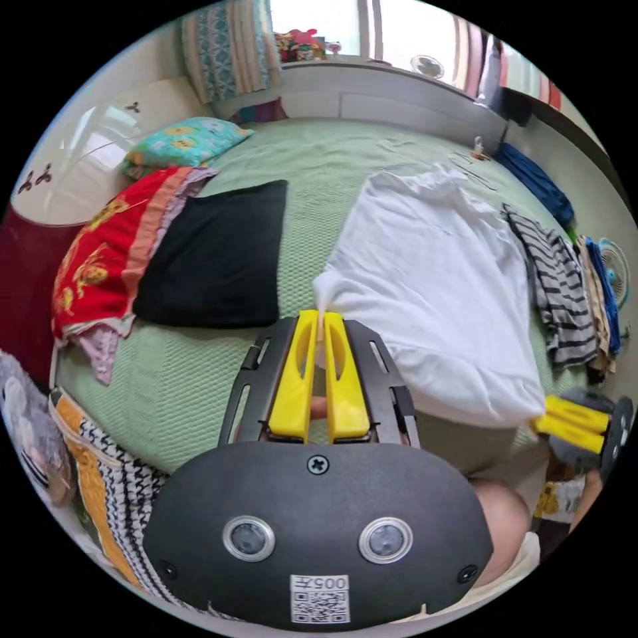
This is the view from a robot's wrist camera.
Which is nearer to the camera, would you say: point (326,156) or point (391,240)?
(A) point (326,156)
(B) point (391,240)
(B)
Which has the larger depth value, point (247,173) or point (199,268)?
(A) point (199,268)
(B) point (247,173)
(B)
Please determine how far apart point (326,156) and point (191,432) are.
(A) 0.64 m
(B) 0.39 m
(A)
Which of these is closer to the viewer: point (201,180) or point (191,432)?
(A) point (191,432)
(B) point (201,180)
(A)
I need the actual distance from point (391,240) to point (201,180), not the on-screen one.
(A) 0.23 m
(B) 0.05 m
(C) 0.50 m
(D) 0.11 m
(C)
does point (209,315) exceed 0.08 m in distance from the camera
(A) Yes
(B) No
(A)
